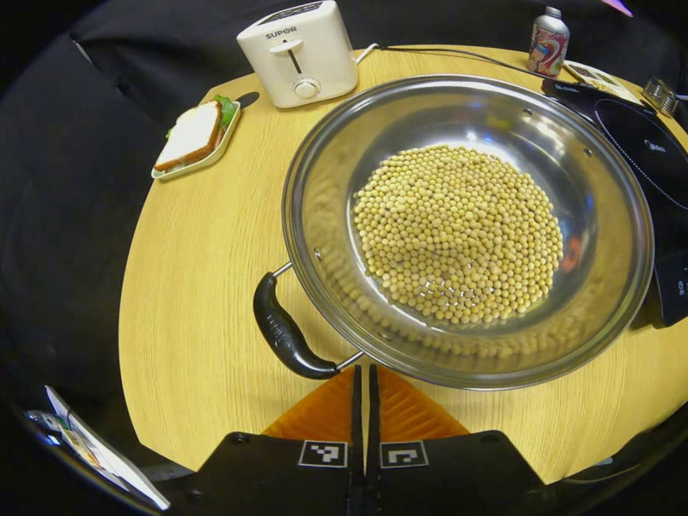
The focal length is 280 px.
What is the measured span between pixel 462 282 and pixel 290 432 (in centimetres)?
16.9

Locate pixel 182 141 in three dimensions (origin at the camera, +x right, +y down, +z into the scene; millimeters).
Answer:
(-242, -191, 316)

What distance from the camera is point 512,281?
0.609 ft

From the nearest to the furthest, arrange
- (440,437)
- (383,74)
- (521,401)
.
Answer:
(440,437), (521,401), (383,74)

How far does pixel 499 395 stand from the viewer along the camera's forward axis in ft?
0.54

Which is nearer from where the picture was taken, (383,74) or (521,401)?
(521,401)

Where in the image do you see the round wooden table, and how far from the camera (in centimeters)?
(204, 286), 25.9 centimeters

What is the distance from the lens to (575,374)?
149mm

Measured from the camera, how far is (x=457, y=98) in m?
0.20

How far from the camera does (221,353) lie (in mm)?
227

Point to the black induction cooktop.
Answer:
(668, 192)

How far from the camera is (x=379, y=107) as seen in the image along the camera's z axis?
207 millimetres

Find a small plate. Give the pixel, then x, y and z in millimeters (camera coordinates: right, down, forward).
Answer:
[220, 152], at (-173, -162, 321)

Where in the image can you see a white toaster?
(302, 51)

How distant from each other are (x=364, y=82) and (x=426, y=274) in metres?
0.35

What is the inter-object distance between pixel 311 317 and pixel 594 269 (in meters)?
0.25

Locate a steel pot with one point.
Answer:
(332, 166)

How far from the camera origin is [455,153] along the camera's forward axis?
23.3 cm

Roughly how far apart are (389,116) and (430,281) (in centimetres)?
17.2

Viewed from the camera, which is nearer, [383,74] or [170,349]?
[170,349]

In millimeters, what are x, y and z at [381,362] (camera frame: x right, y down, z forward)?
(19, 64, 137)

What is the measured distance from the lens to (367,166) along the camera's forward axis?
24.1 cm
